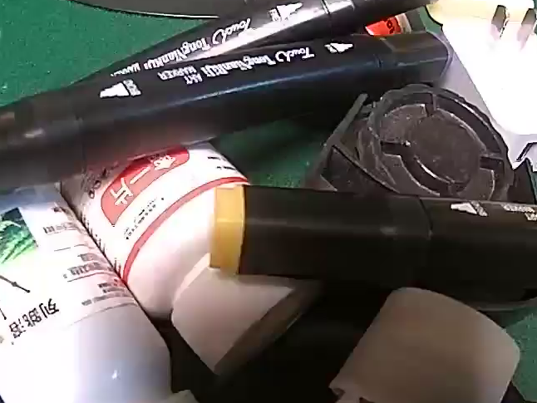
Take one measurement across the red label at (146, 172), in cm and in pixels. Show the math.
Actual size ≈ 1.9 cm
Edge pixels: (102, 211), (172, 150)
Size in the image = √((172 − 102)² + (211 − 150)²) = 93 px
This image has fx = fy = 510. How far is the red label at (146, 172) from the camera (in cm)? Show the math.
Depth = focal length × actual size ÷ size in the image = 510 × 1.9 ÷ 93 = 10.4 cm
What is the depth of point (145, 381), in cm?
8.6
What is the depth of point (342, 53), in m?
0.118
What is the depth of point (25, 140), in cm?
8.9
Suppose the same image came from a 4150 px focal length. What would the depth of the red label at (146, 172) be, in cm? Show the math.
Depth = focal length × actual size ÷ size in the image = 4150 × 1.9 ÷ 93 = 84.8 cm
